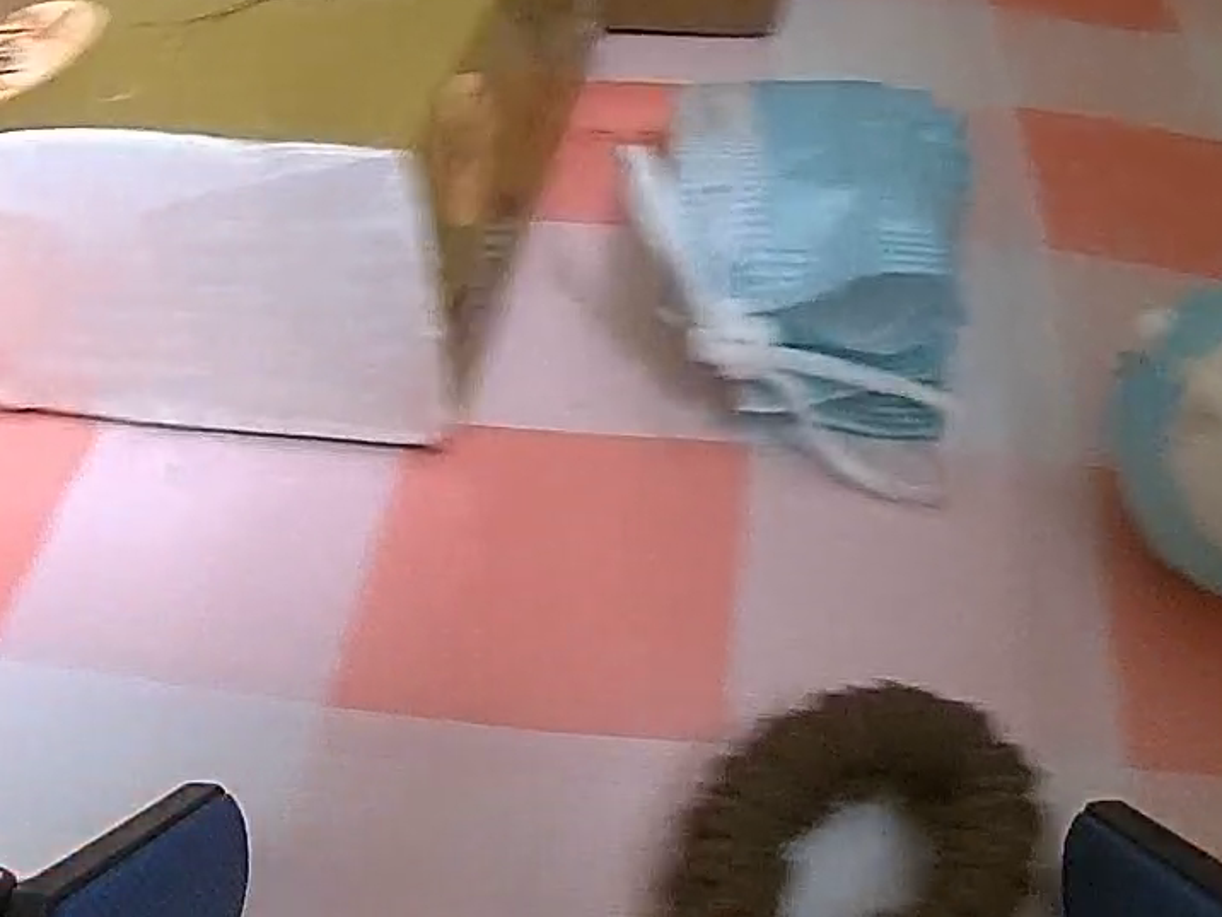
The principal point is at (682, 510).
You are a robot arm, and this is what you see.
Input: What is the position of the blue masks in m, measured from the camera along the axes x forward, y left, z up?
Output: (0.187, -0.027, 0.037)
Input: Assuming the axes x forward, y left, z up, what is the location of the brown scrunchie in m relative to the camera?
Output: (0.154, -0.024, -0.044)
